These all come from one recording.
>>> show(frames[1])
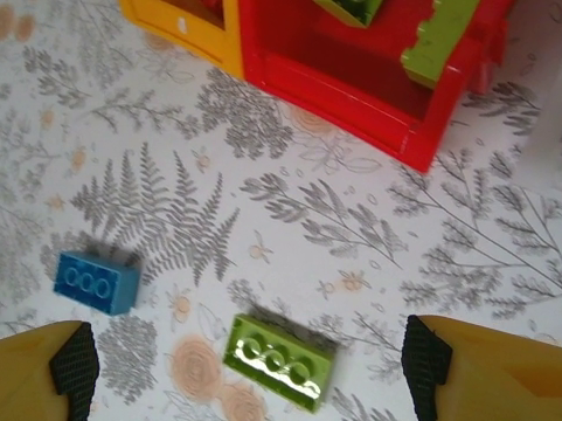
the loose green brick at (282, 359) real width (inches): 1.3
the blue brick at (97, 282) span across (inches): 1.4
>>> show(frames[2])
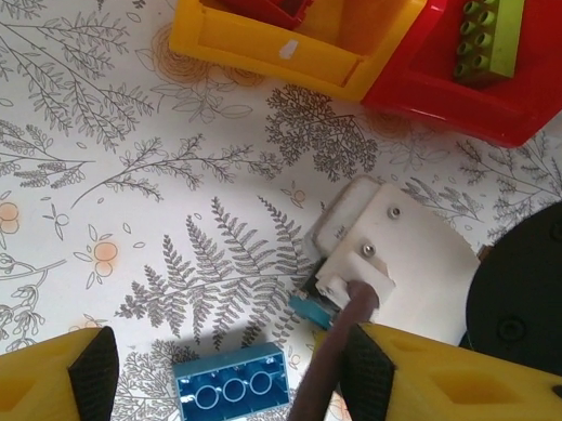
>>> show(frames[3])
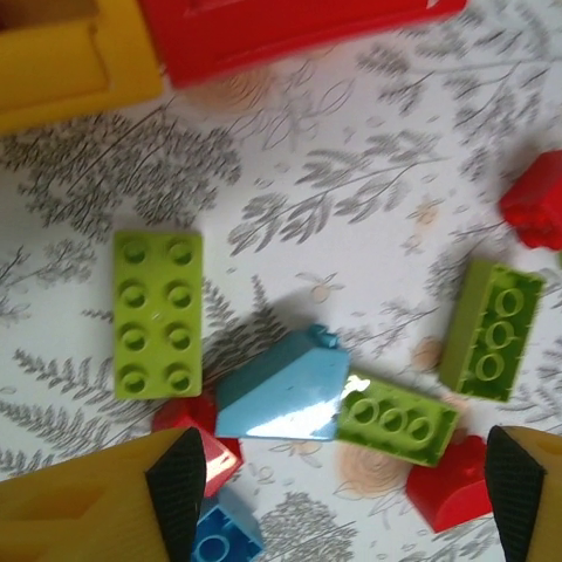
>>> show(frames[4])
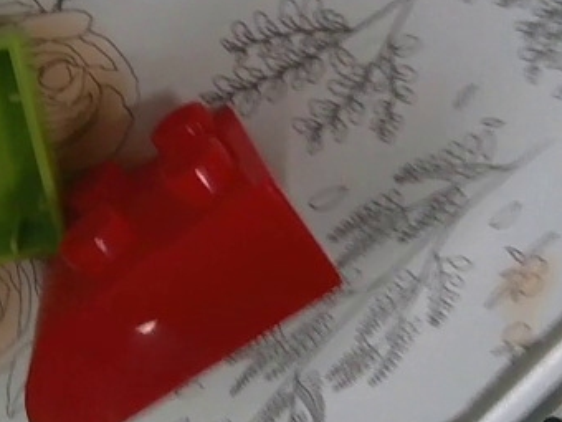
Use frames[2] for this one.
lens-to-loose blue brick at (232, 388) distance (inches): 9.4
